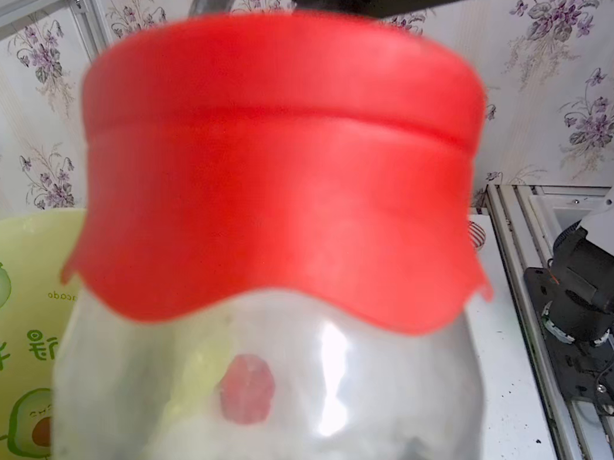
Distance from camera: which is greater, the spot at pixel 597,88 or the spot at pixel 13,43? Use a full sentence.
Answer: Out of the spot at pixel 597,88 and the spot at pixel 13,43, the one further from the camera is the spot at pixel 597,88.
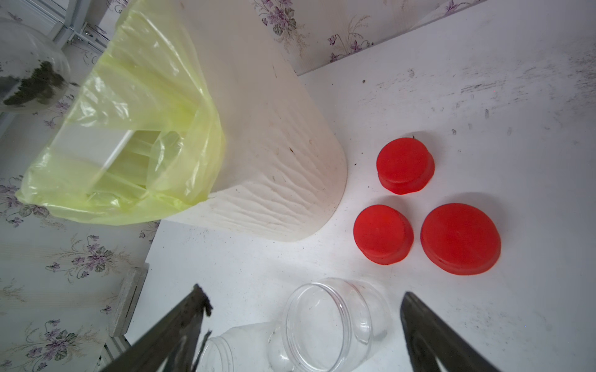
Distance from camera: which is greater, the spot at pixel 450,203 or the spot at pixel 445,30? Use a full sentence.
Answer: Out of the spot at pixel 450,203 and the spot at pixel 445,30, the one further from the camera is the spot at pixel 445,30.
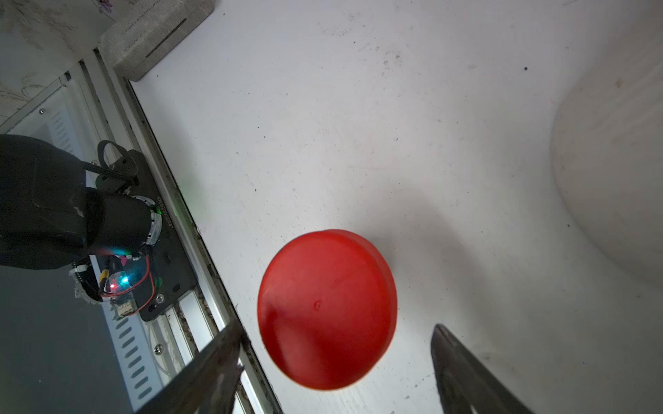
Distance from camera: which is greater, the spot at pixel 342,84 or the spot at pixel 172,386? Use a full sentence.
Answer: Out of the spot at pixel 342,84 and the spot at pixel 172,386, the one further from the camera is the spot at pixel 342,84.
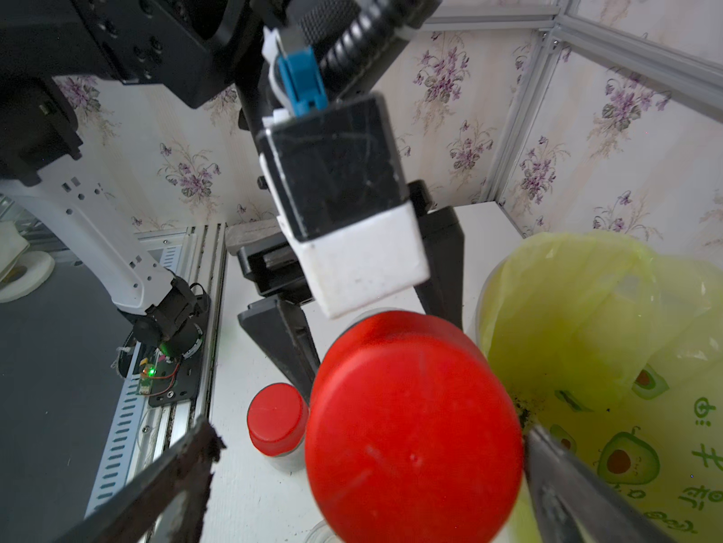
Distance from camera: which is greater, the spot at pixel 715,445 or the spot at pixel 349,397? Use a full sentence.
Answer: Out of the spot at pixel 715,445 and the spot at pixel 349,397, the one further from the camera is the spot at pixel 715,445.
